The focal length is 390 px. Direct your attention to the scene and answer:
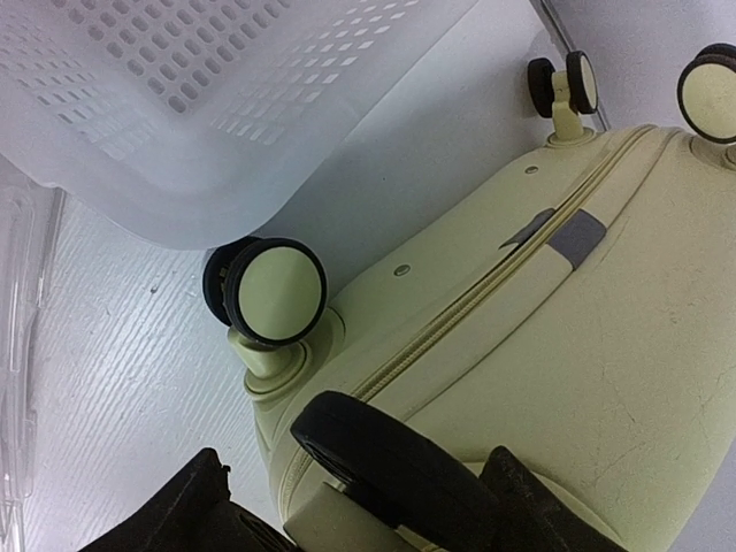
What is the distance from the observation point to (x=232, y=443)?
0.852ft

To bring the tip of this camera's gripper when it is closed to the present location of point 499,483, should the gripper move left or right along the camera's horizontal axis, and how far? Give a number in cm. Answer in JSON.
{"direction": "right", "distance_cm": 3.5}

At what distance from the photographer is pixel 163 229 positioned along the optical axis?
0.110 m

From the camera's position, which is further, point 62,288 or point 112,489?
point 112,489

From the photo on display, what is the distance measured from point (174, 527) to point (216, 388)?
191 mm

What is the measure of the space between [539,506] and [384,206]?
0.728 feet

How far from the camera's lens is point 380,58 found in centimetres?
12.6

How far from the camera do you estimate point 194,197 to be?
0.385 ft

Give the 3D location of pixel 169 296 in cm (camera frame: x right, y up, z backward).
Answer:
(-11.1, -1.5, -21.3)

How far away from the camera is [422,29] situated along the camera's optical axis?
0.424ft

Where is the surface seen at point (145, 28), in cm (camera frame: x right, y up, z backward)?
(-11.5, 13.0, -16.2)

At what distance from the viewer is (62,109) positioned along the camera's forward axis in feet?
0.320

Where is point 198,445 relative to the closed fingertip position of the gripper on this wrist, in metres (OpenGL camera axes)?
(-0.114, -0.073, -0.154)

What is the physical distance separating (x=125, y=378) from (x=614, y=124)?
550mm

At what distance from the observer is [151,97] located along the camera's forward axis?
176mm

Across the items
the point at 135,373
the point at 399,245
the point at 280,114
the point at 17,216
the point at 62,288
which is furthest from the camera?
the point at 399,245

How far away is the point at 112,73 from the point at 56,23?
0.047 metres

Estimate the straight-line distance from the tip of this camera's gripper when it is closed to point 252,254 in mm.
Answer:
117

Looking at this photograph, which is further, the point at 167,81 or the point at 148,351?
the point at 148,351

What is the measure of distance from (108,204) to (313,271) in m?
0.109

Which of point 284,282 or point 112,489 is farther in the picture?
point 112,489

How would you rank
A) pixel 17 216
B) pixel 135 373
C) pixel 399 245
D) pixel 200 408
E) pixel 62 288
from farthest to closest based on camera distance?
pixel 399 245 → pixel 200 408 → pixel 135 373 → pixel 62 288 → pixel 17 216

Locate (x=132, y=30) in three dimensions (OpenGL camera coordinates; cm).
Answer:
(-12.1, 12.8, -15.9)

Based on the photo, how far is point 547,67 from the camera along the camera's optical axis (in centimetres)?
28.3

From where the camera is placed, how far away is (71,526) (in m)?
0.210

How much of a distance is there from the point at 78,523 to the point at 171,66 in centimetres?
33.8

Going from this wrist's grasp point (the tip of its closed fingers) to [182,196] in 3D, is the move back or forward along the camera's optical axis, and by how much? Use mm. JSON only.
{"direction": "forward", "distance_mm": 22}
